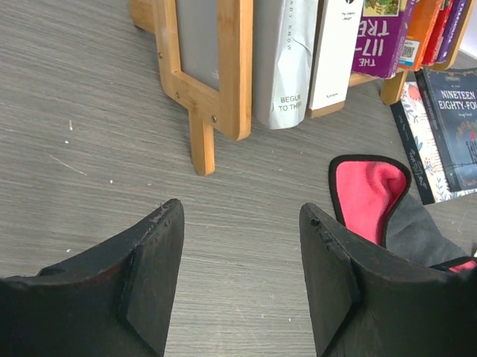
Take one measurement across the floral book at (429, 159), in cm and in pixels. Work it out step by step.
Actual size ≈ 16.9 cm
Edge pixels: (395, 104), (453, 198)
Size in the image = √((453 − 395)² + (198 − 104)²) = 110 px
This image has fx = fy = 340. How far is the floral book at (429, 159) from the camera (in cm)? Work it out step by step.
Distance from the camera = focal length × actual size ÷ size in the image = 340 × 16.9 ÷ 110 = 52.2 cm
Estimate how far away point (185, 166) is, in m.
0.372
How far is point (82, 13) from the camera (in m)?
0.366
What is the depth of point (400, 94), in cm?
52.4
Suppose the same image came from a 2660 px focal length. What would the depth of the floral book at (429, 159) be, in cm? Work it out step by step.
Distance from the camera = focal length × actual size ÷ size in the image = 2660 × 16.9 ÷ 110 = 408.7 cm
